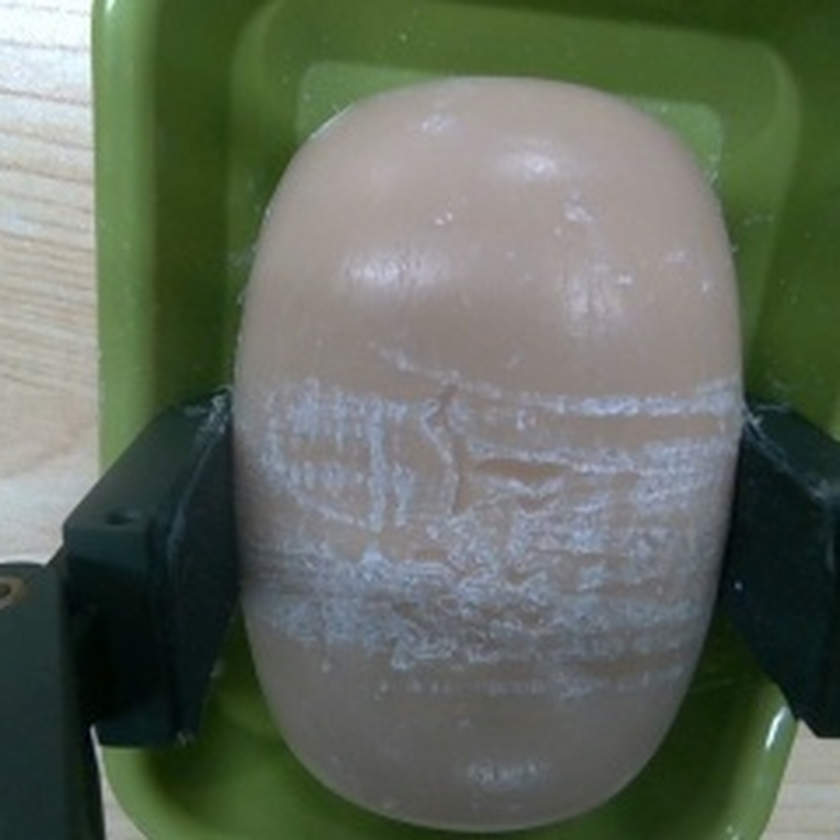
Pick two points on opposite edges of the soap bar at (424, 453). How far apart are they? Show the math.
Actual size ≈ 5.1 cm
Endpoints: (236, 453), (733, 453)
Size in pixels = 733 - 236 = 497 px
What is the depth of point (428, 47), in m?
0.10
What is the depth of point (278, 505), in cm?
7.7
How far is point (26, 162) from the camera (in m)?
0.11
